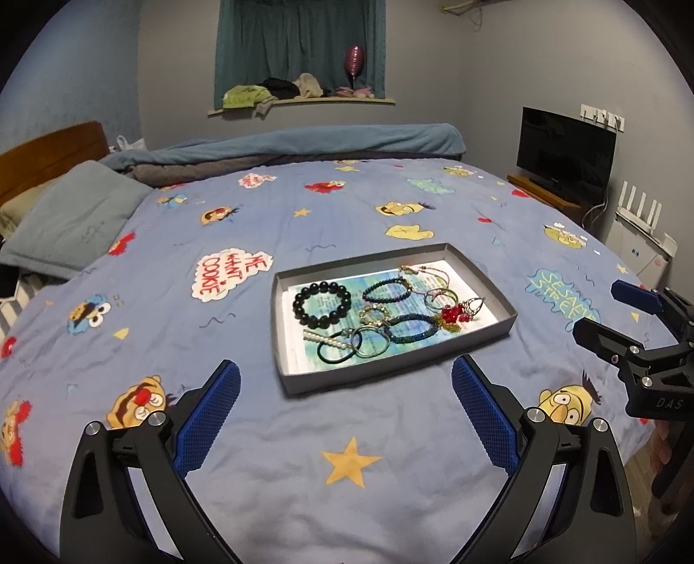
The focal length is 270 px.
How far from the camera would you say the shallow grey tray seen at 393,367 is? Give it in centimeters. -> About 27.3 cm.
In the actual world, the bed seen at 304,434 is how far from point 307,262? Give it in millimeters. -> ~303 mm
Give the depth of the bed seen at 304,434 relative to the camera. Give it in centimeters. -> It's roughly 22.6 cm from the lens.
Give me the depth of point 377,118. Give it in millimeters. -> Somewhere near 2069 mm.
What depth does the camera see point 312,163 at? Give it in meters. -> Somewhere near 1.078 m.
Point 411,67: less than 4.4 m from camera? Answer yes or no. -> yes
